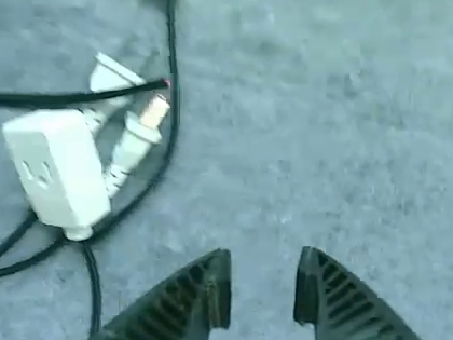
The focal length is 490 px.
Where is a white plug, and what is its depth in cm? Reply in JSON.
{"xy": [52, 147], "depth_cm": 18.8}
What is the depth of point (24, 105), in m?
0.224
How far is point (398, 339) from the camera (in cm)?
9.6
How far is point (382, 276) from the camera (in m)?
0.245
